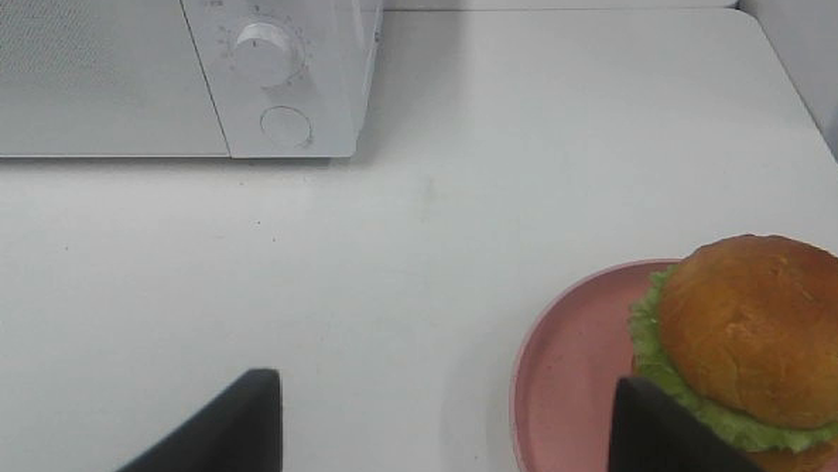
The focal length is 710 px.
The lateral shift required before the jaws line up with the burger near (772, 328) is 14.6 centimetres to the right.
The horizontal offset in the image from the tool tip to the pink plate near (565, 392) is 6.7 centimetres to the right.
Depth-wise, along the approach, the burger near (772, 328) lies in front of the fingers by 17.8 centimetres.
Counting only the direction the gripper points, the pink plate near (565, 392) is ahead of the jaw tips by 23.1 centimetres.
